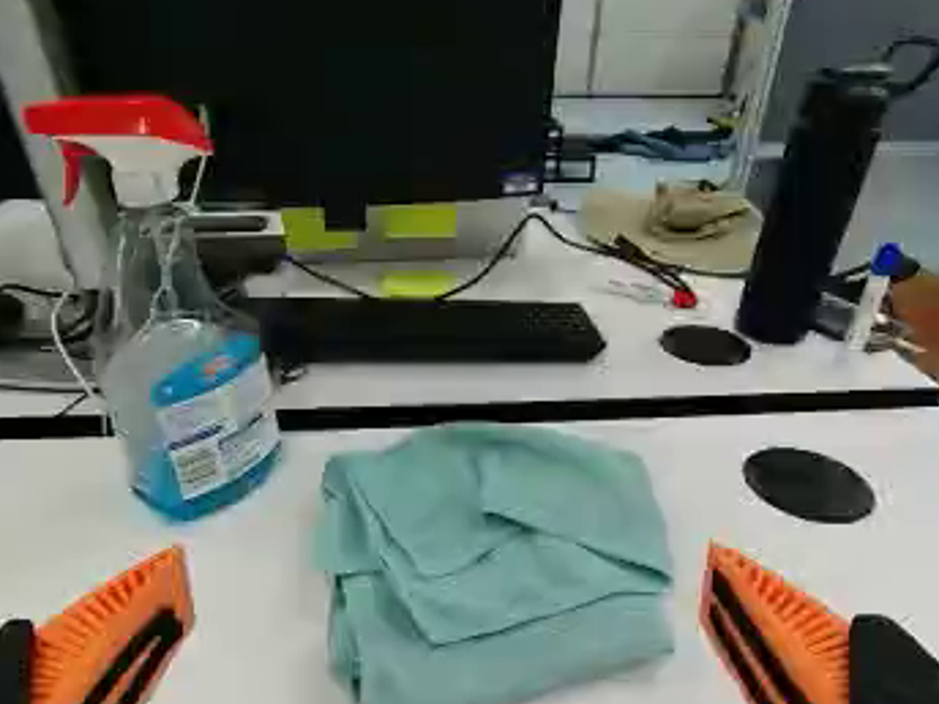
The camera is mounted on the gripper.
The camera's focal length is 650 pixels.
Which horizontal direction in the frame leads the spray bottle to the green towel @ x=503, y=609? -> right
Is the green towel @ x=503, y=609 wider than what fits between fingers that open to 11 centimeters? -> yep
Considering only the image's vertical axis, to reach the green towel @ x=503, y=609, which way does the spray bottle need to move? -> down
